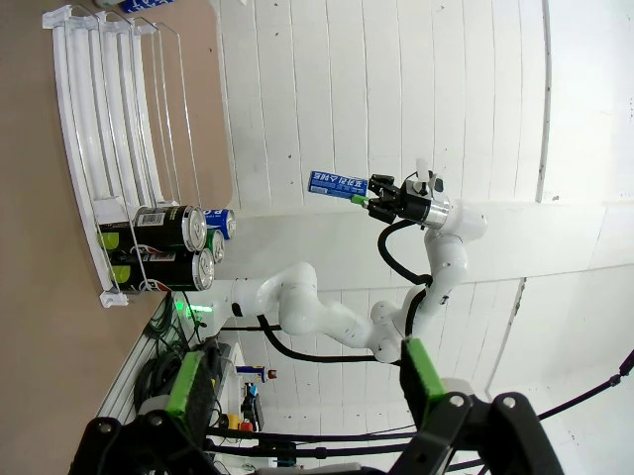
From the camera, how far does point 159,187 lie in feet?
1.920

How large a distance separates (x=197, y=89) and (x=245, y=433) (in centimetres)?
81.2

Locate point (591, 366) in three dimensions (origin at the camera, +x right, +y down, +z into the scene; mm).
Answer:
(2925, 1324, 2806)

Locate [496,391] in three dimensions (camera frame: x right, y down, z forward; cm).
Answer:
(171.0, 141.2, 286.9)

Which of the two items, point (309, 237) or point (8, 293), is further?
point (309, 237)

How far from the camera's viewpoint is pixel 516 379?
280.7cm

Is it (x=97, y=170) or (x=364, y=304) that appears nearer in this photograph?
(x=97, y=170)

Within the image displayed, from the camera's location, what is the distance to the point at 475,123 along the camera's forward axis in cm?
187.2

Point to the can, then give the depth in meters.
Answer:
(337, 184), 0.798 meters

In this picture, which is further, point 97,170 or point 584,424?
point 584,424

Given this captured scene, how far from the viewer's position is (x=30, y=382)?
10.22 inches

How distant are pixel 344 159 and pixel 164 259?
1.671 metres

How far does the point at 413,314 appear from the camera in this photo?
34.96 inches

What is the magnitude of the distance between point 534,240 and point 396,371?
1.438 m

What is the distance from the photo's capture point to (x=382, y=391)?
275.2cm

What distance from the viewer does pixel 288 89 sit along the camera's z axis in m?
1.810

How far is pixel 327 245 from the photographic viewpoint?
215.4cm

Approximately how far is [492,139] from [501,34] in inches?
25.78
